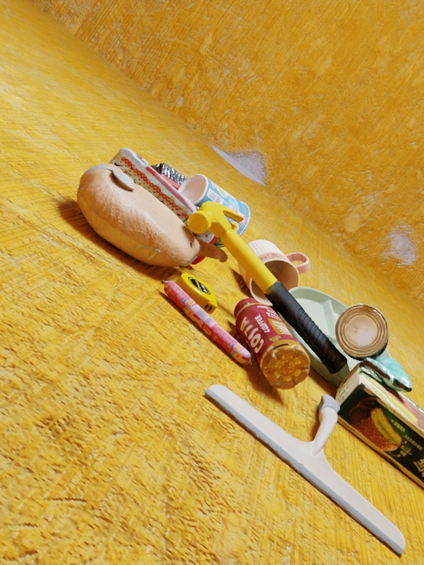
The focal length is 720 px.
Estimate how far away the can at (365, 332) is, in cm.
103.9
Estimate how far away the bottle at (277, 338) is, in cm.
90.2
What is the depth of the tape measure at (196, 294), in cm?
91.8
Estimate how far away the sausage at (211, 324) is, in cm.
86.9
